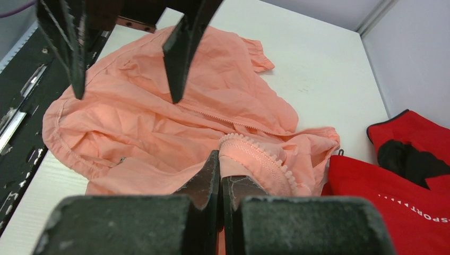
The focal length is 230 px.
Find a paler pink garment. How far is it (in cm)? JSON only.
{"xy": [136, 141], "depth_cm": 36.7}
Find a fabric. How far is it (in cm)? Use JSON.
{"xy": [409, 140], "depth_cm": 47.6}
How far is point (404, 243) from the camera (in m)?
0.28
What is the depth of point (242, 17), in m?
0.64
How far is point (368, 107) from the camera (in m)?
0.59
